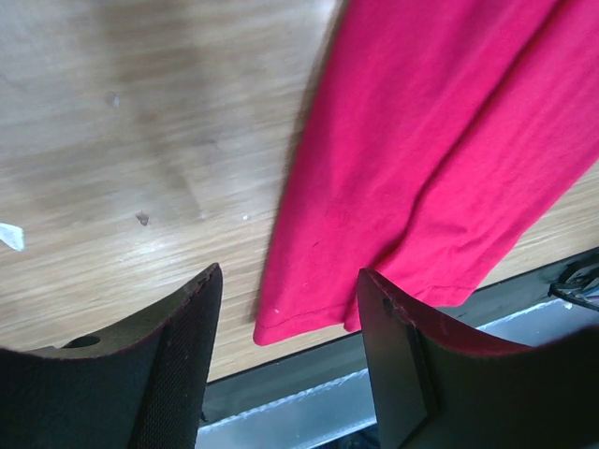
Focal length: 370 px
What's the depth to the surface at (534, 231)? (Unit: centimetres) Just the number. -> 29.6
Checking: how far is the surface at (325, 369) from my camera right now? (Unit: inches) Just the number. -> 14.9
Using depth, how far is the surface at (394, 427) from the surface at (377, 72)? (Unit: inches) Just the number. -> 4.5
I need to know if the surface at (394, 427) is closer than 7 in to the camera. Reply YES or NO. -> YES
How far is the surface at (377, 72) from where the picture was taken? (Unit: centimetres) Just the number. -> 13.3
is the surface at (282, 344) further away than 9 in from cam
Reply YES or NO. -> YES
